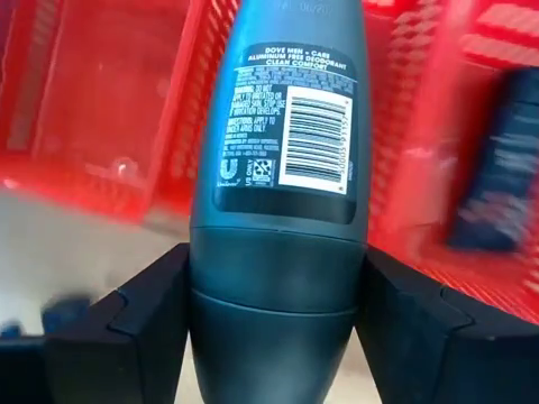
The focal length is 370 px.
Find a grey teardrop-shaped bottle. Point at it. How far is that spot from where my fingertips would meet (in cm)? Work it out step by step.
Where the fingertips would meet: pixel (277, 264), depth ~ 10.9 cm
Grey teardrop-shaped bottle: pixel (279, 223), depth ~ 7.8 cm
Forward = object depth - fingertip depth = 7.8 - 10.9 = -3.1 cm
Right of the fingertips ~ -0.3 cm
Down from the fingertips ~ -1.4 cm
Distance = sqrt(forward**2 + right**2 + down**2) = sqrt((-3.1)**2 + (-0.3)**2 + (-1.4)**2) = 3.4 cm
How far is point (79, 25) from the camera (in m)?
0.222
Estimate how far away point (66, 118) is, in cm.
22.6
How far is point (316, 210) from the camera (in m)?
0.079
